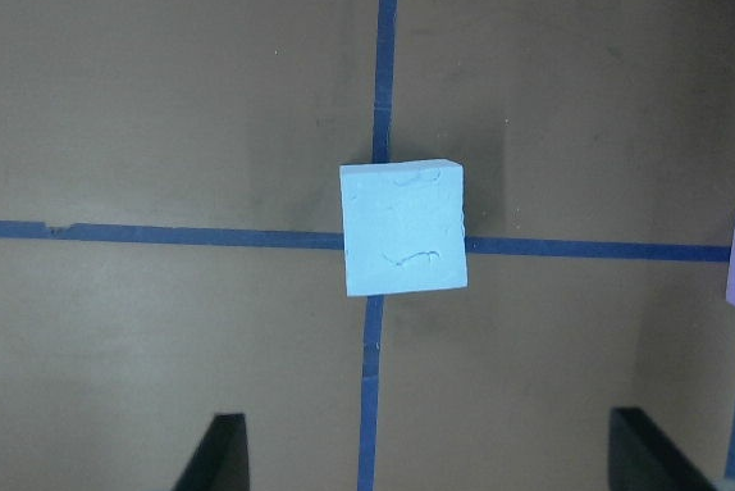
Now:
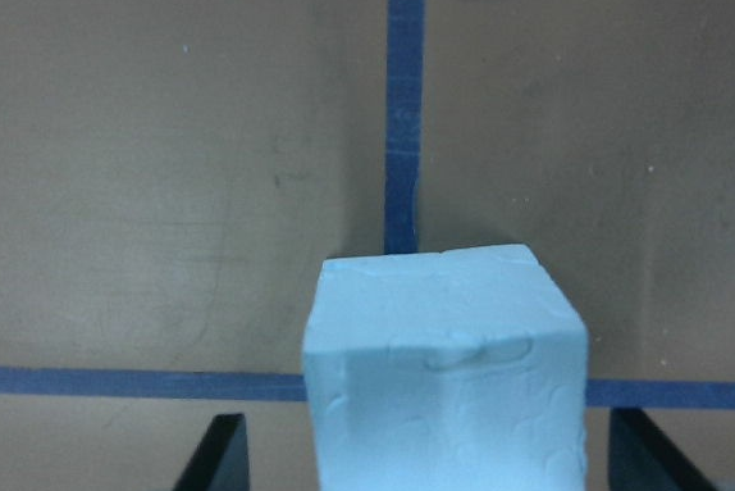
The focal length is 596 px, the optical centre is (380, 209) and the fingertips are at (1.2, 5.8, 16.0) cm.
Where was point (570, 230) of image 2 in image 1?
[467, 152]
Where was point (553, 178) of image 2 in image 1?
[458, 123]
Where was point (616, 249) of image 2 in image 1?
[491, 164]
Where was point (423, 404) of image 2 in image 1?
[393, 201]
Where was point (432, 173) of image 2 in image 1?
[397, 119]
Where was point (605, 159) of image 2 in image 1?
[483, 115]
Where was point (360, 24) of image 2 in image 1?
[363, 44]
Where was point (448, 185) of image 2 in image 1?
[406, 126]
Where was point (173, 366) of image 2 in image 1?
[255, 227]
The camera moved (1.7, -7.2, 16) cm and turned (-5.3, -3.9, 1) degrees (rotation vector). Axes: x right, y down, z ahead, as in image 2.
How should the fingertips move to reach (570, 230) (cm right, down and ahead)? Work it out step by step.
Match in image 1: (467, 152)
Lens distortion: small
Without the rotation = (467, 152) rotated by (5.3, 3.9, -1) degrees = (509, 93)
Disparity in y = 93 - 230 = -137 px
Pixels from centre = 93 - 209 = -116 px
Depth = (focal length × move down - pixels from centre × move ahead) / disparity = (596 × (-7.2) - (-116) × 16) / (-137) = (-4291.2 - (-1856)) / (-137) = -2435.2 / (-137) = 17.8 cm
Right of the camera = (x - centre x) × depth / focal length = (570 - 380) × 17.8 / 596 = 5.7 cm
Down from the camera = (y - centre y) × depth / focal length = (230 - 209) × 17.8 / 596 = 0.6 cm
From the fingertips = (right, down, depth) - fingertips = (5.7, 0.6, 17.8) - (1.2, 5.8, 16.0) = (4.5, -5.2, 1.8) cm
Between the fingers? no
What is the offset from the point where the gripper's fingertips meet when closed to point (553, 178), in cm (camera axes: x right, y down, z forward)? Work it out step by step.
Match in image 1: (458, 123)
Lens distortion: small
Without the rotation = (458, 123) rotated by (5.3, 3.9, -1) degrees = (499, 63)
Disparity in y = 63 - 178 = -115 px
Pixels from centre = 63 - 209 = -146 px
Depth = (focal length × move down - pixels from centre × move ahead) / disparity = (596 × (-7.2) - (-146) × 16) / (-115) = (-4291.2 - (-2336)) / (-115) = -1955.2 / (-115) = 17.0 cm
Right of the camera = (x - centre x) × depth / focal length = (553 - 380) × 17.0 / 596 = 4.9 cm
Down from the camera = (y - centre y) × depth / focal length = (178 - 209) × 17.0 / 596 = -0.9 cm
From the fingertips = (right, down, depth) - fingertips = (4.9, -0.9, 17.0) - (1.2, 5.8, 16.0) = (3.7, -6.7, 1.0) cm
Between the fingers? no
